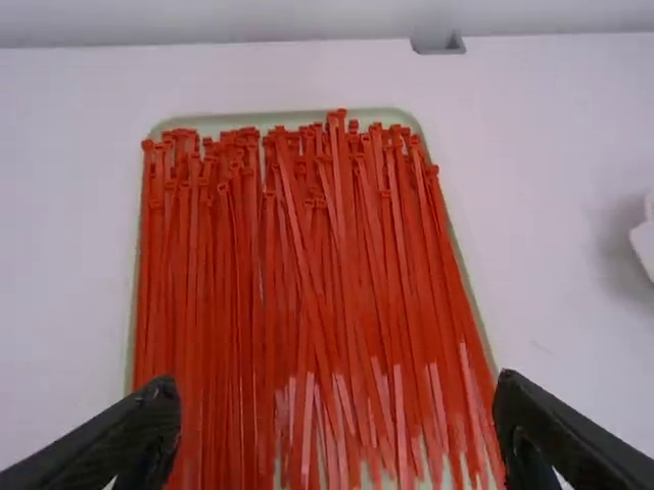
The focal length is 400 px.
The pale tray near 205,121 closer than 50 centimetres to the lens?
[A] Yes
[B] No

[A]

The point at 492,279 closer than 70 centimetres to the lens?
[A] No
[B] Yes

[B]

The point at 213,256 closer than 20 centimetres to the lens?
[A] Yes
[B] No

[B]

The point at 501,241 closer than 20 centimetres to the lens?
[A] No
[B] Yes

[A]

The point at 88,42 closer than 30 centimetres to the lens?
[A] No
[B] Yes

[A]

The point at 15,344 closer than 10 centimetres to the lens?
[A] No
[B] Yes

[A]

